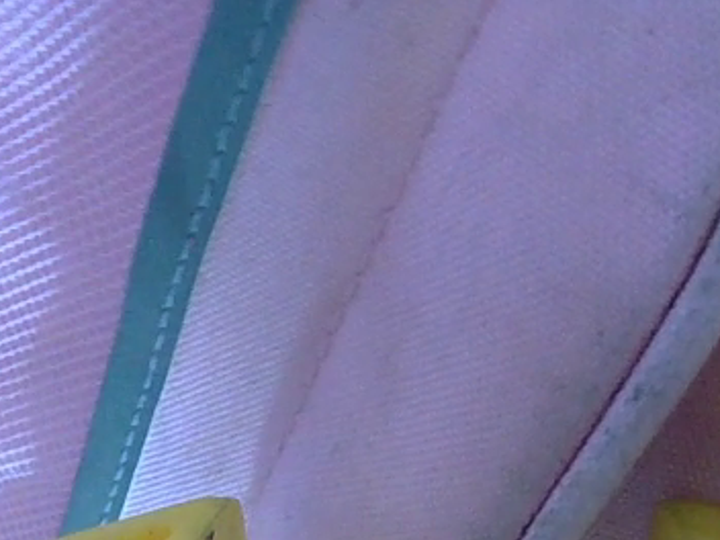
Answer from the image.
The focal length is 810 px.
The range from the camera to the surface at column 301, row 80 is 8.2 centimeters.
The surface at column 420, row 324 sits 8.3 centimeters from the camera.
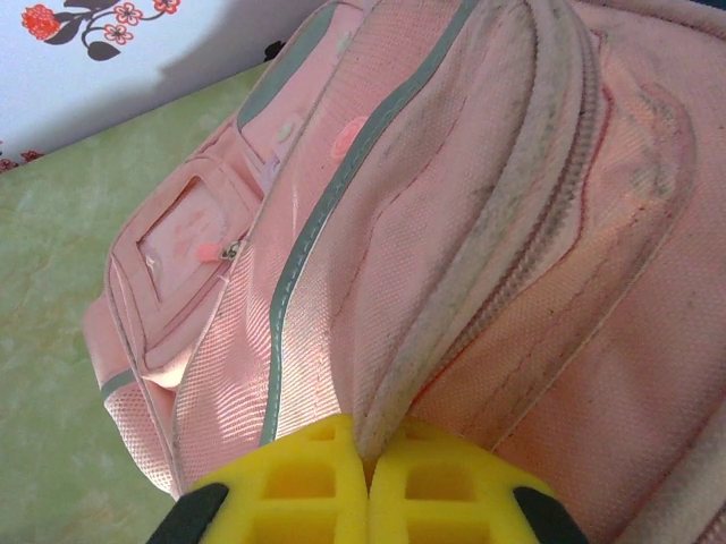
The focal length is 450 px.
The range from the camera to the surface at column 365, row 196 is 9.9 centimeters.
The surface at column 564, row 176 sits 7.2 centimeters from the camera.
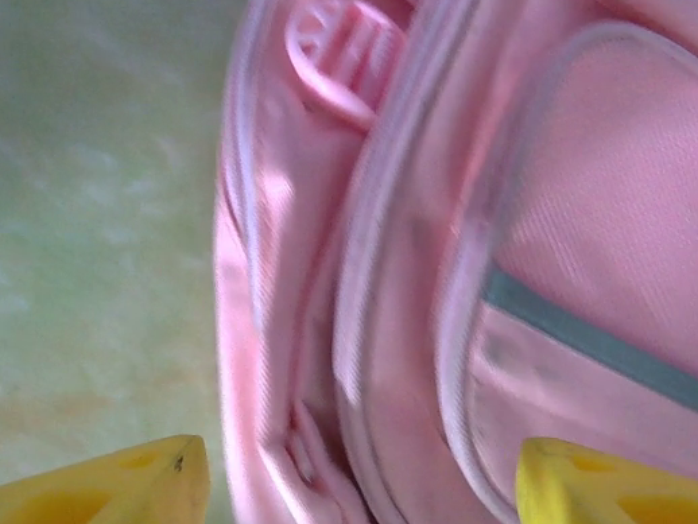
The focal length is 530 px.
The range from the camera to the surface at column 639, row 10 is 16.9 centimeters.
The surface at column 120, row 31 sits 15.9 centimeters from the camera.
